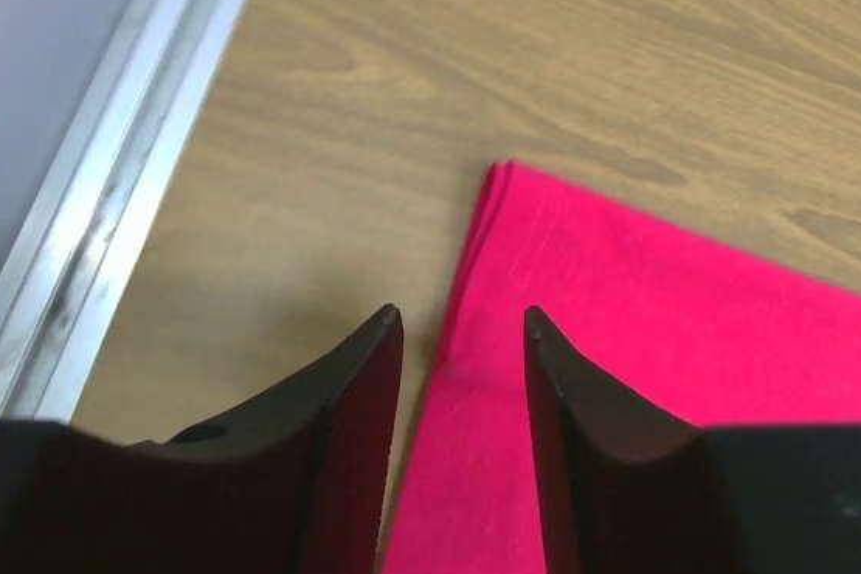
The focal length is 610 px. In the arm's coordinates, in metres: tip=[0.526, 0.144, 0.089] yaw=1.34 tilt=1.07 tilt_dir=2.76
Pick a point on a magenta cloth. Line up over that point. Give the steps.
Magenta cloth: pixel (720, 334)
Going straight down, the gripper lands at: (416, 330)
Error right in the image: about 0.118 m
Error up in the image: about -0.001 m
Image right, in the arm's axes = (cos(yaw), sin(yaw)) = (cos(1.34), sin(1.34)) = (0.229, 0.973)
Image up, in the arm's axes = (-sin(yaw), cos(yaw)) = (-0.973, 0.229)
Move = error right * image right + error up * image up = 0.118 * (0.229, 0.973) + (-0.001) * (-0.973, 0.229) = (0.028, 0.115) m
Target = tip + move = (0.526, 0.144) + (0.028, 0.115) = (0.554, 0.259) m
Distance to move = sqrt(0.028^2 + 0.115^2) = 0.118 m
Lined up already (within 0.02 m)? 0.118 >= 0.02, so no
